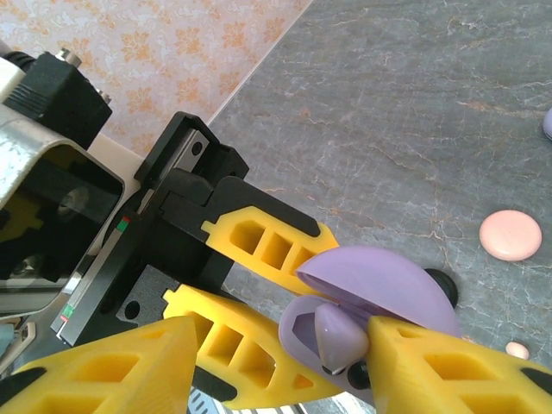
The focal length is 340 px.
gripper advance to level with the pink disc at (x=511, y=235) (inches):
7.9
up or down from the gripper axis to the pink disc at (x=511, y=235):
down
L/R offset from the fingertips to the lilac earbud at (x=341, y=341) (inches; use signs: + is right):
+0.6
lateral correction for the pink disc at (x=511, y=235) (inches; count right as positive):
+8.6
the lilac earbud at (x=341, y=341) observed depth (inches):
3.4
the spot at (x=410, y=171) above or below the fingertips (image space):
above
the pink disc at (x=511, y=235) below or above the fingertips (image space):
above
